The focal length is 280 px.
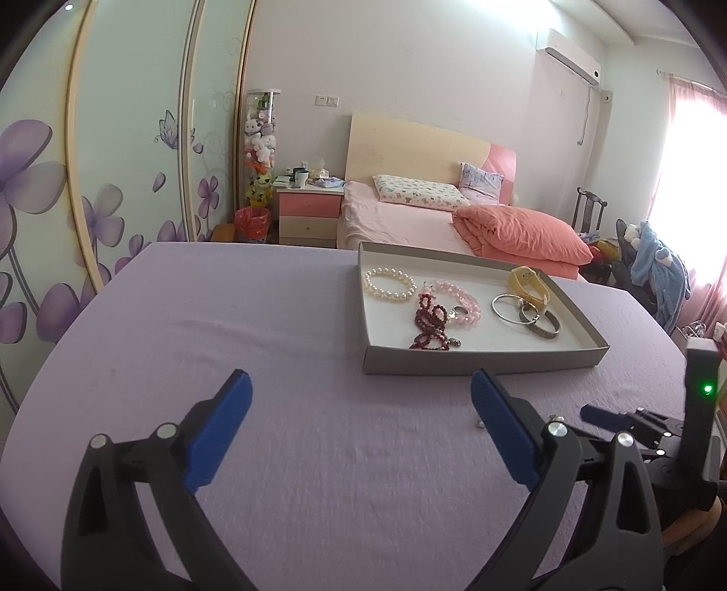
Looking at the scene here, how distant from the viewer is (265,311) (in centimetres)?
28.9

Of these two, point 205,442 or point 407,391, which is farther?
point 407,391

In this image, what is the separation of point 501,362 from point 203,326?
30.0 cm

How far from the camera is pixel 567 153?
201.8 cm

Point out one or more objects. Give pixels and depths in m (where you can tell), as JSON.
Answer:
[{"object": "pink bed", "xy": [409, 223], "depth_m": 1.478}, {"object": "dark red bead string", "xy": [430, 325]}, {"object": "pink bead bracelet", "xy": [459, 298]}, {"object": "grey tray", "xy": [482, 364]}, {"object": "purple tablecloth", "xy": [227, 318], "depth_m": 0.271}, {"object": "white pearl bracelet", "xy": [390, 284]}]

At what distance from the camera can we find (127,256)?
800 mm

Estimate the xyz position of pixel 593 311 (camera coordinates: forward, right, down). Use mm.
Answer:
(402, 445, 27)

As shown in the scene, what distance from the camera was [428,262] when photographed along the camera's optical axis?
15.84 inches

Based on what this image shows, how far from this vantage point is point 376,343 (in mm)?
272

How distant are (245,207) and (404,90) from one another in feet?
5.06

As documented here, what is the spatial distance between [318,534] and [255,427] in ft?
0.30

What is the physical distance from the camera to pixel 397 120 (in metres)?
1.81

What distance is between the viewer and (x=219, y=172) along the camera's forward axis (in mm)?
1589

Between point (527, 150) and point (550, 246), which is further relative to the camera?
point (527, 150)

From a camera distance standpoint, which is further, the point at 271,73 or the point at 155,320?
the point at 271,73

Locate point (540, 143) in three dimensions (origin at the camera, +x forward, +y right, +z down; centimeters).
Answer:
(196.8, 170.1, -146.9)

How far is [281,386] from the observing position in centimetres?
21.5

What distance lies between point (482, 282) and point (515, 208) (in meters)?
1.20
